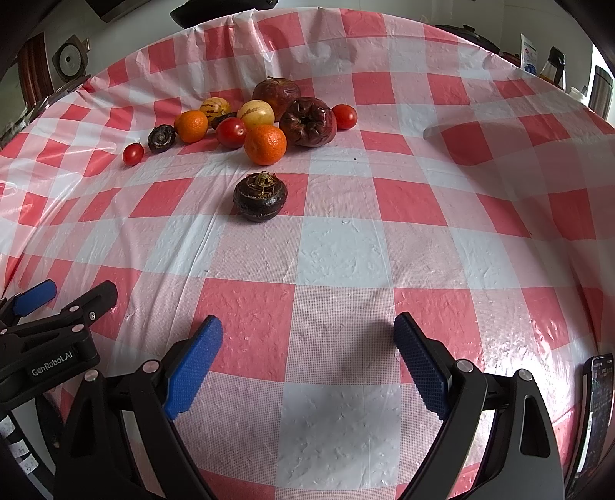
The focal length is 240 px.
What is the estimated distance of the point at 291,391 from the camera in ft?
0.329

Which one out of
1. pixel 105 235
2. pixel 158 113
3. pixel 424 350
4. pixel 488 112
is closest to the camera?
pixel 424 350

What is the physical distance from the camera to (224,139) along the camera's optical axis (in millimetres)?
226

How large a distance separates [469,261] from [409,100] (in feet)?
0.822

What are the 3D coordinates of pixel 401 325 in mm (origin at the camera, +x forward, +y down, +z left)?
(106, 34, -45)

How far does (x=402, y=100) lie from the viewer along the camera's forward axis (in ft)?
0.859

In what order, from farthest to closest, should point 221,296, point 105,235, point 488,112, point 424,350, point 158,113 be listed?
point 158,113 → point 488,112 → point 105,235 → point 221,296 → point 424,350

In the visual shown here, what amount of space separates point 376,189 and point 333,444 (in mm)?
186

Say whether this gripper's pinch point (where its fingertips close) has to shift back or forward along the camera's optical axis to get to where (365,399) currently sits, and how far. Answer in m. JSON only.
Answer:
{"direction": "back", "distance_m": 0.032}

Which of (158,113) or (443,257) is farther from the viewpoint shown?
(158,113)

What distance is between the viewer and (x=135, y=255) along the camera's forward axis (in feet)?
0.497

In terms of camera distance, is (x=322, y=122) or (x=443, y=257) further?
(x=322, y=122)

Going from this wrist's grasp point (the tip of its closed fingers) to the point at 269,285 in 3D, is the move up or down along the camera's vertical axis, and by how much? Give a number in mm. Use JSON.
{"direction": "up", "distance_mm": 19}

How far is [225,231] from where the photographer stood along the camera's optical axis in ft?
0.537

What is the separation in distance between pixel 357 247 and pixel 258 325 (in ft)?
0.262

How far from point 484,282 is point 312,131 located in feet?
0.625

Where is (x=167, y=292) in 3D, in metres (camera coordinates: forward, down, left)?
(0.133, 0.024, 0.092)

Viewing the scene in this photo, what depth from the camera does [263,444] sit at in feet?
0.273

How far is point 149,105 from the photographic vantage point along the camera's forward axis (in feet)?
0.929

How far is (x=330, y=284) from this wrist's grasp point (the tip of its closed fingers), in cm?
2.4

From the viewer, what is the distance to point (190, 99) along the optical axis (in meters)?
0.294

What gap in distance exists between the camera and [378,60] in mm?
236

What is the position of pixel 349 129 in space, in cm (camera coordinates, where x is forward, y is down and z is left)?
(26.9, -16.1, -5.2)

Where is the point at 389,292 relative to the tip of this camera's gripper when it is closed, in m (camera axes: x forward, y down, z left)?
(0.004, -0.015, -0.046)

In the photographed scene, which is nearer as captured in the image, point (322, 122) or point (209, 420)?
point (209, 420)

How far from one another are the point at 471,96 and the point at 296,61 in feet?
0.841
